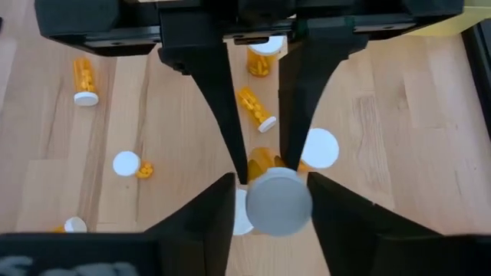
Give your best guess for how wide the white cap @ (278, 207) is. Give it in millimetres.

25

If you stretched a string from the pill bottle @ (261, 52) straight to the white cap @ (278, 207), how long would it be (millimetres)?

240

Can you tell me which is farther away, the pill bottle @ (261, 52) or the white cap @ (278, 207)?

pill bottle

